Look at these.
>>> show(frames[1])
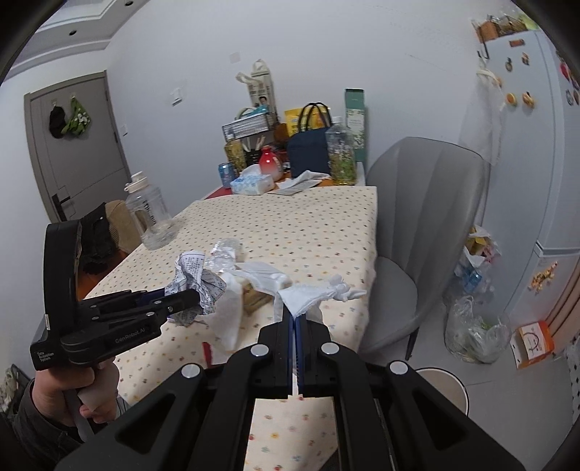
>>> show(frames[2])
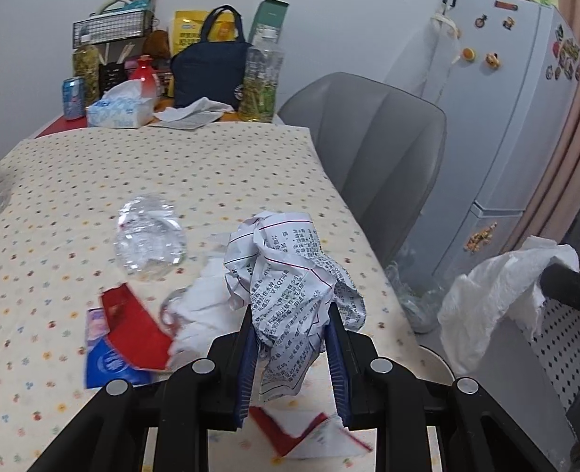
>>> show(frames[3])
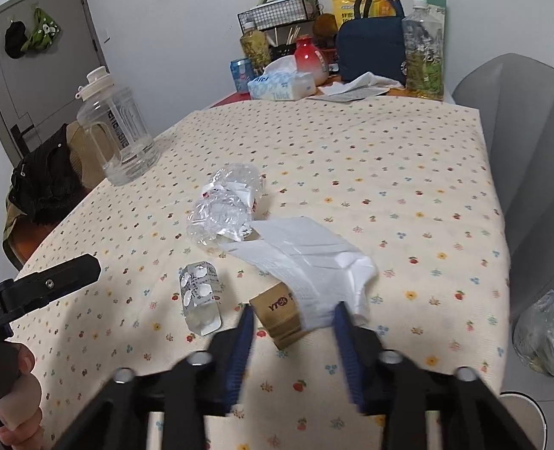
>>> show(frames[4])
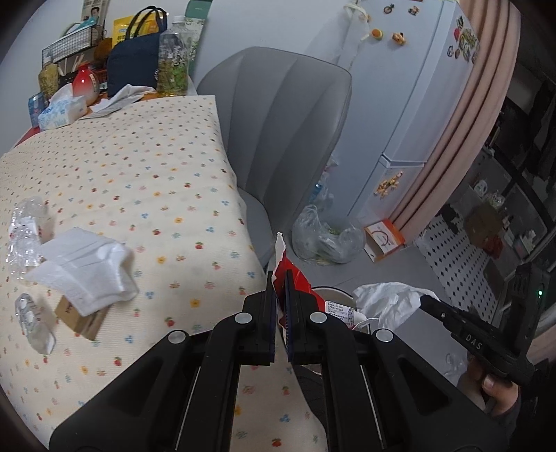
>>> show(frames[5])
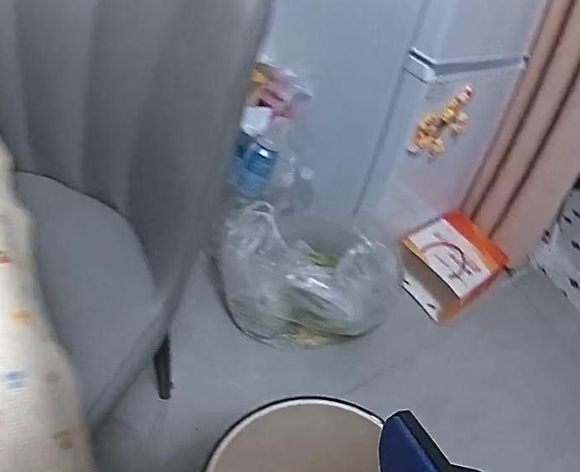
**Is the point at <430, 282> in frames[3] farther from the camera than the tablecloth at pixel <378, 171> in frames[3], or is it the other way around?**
That's the tablecloth at pixel <378, 171> in frames[3].

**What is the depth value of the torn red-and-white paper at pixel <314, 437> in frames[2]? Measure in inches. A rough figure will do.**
Close to 7 in.

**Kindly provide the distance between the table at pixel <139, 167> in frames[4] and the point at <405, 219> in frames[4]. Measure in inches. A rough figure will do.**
It comes to 56 in.

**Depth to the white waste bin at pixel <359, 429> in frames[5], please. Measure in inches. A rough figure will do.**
Maybe 21 in.

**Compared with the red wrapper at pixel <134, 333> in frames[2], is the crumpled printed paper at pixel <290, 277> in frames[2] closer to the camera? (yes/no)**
Yes

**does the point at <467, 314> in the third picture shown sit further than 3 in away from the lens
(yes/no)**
Yes

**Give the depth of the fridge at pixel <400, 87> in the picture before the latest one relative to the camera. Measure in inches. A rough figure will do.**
Depth: 25 in.

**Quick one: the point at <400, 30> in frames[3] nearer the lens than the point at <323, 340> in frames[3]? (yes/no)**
No

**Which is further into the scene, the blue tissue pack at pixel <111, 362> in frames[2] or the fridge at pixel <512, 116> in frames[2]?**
The fridge is further away.

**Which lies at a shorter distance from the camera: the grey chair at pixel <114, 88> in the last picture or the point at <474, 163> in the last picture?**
The closer one is the grey chair at pixel <114, 88> in the last picture.

